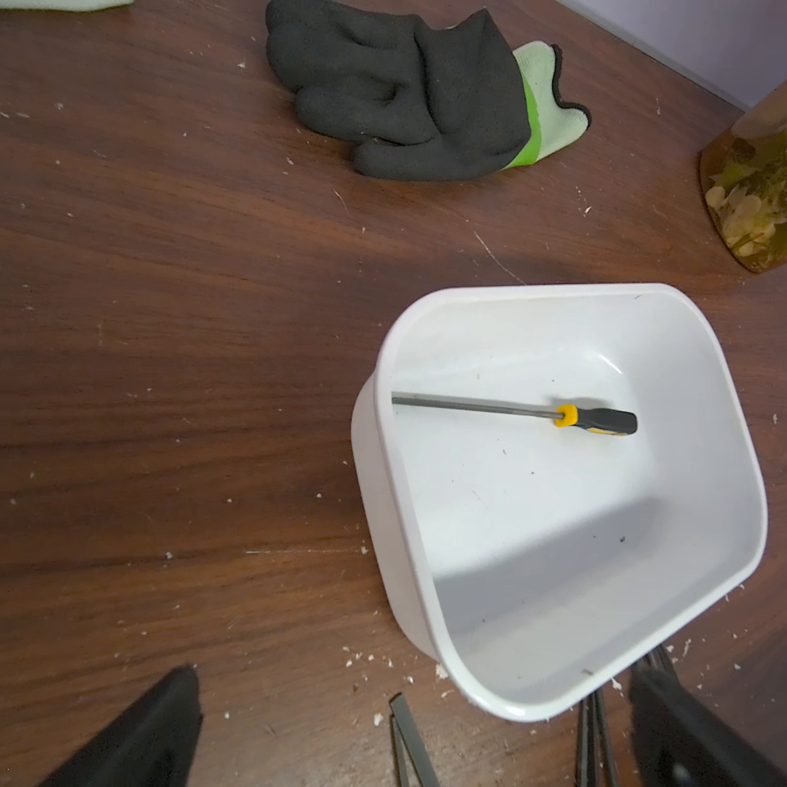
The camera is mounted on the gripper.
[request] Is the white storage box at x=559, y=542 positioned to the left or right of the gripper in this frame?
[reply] Right.
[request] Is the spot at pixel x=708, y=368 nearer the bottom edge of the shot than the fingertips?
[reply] No.
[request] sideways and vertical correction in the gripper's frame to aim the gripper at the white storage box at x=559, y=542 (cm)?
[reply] Right: 9.1 cm, down: 9.1 cm.
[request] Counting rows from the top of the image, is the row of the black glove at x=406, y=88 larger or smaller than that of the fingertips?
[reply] Smaller.
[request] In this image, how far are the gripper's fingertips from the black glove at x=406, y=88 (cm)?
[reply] 28.9 cm.
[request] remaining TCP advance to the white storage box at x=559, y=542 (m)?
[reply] 0.147 m.
